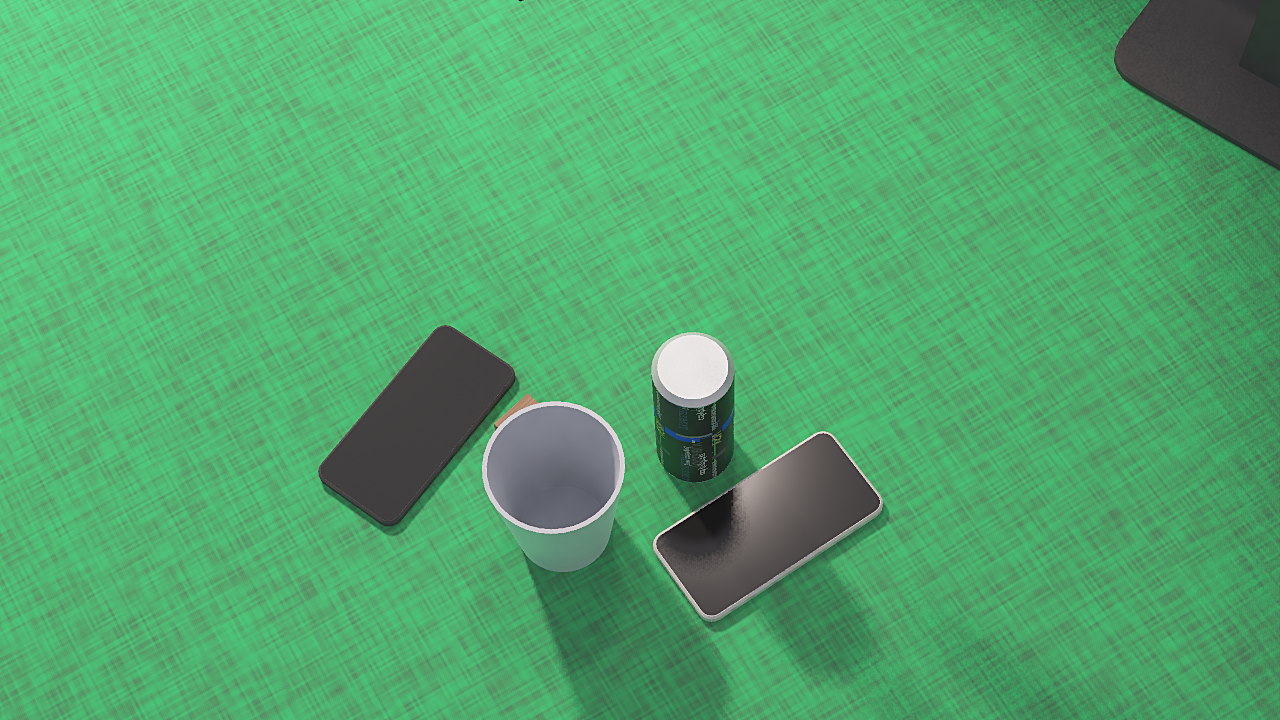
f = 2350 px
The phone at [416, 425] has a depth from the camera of 1.62m.
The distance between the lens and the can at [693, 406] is 1.49m.
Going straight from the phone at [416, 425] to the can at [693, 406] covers 0.23m.
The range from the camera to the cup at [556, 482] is 1.60m.
